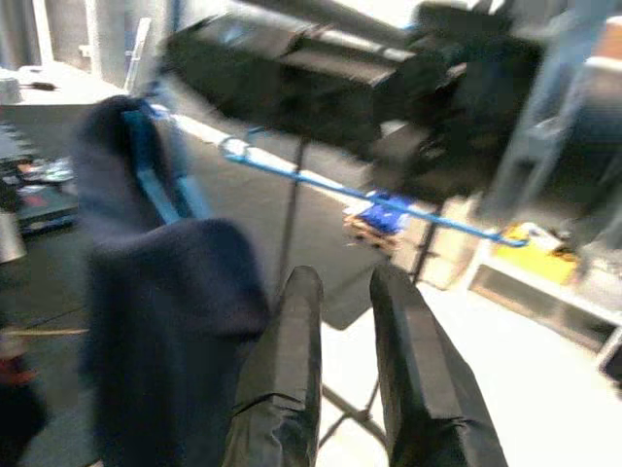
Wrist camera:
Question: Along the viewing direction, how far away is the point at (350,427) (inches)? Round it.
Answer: 37

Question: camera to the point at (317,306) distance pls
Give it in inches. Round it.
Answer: 3

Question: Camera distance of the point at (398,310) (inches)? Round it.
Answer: 3

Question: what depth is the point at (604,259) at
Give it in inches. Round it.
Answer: 5

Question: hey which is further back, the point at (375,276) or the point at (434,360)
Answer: point at (375,276)

